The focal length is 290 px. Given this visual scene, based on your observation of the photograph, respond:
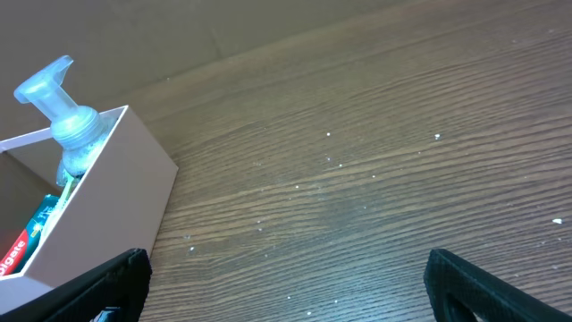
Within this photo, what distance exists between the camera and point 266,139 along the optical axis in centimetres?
37.0

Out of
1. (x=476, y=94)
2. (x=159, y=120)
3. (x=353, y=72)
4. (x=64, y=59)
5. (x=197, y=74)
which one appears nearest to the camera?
(x=64, y=59)

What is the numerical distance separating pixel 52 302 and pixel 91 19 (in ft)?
2.06

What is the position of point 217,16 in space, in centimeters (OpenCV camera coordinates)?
(-12.3, -26.9, 54.1)

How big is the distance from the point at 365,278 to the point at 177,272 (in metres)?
0.17

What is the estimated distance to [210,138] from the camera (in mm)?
408

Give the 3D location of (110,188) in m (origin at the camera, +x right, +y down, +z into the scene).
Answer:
(-0.156, 0.026, 0.259)

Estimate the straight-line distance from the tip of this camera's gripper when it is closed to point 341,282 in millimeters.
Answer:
149

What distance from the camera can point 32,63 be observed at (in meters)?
0.57

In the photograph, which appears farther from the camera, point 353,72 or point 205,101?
point 205,101

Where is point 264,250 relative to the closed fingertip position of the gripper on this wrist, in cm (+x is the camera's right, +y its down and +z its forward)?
(-1.6, 4.7, 16.6)

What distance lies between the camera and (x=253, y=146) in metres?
0.37

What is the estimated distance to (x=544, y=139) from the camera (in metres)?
0.26

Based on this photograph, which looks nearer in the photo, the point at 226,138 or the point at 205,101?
the point at 226,138

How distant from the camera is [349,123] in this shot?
0.35 m

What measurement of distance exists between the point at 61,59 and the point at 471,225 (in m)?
0.38

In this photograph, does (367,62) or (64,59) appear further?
(367,62)

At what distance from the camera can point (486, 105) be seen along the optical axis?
1.006 ft

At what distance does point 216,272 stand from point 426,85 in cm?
32.2

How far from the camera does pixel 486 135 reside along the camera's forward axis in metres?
0.28

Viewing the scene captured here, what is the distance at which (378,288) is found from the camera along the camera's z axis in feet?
0.70

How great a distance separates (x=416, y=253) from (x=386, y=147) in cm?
12.0

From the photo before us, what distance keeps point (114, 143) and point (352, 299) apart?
251 millimetres

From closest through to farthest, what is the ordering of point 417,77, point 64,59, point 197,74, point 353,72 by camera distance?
point 64,59
point 417,77
point 353,72
point 197,74

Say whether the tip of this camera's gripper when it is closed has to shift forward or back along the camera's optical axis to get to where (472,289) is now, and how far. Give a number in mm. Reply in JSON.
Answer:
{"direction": "back", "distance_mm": 24}

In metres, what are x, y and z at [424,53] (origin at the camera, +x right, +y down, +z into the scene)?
(0.200, -0.150, 0.407)

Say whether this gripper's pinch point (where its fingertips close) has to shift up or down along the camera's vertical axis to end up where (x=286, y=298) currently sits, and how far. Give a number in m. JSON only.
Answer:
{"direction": "down", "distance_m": 0.074}
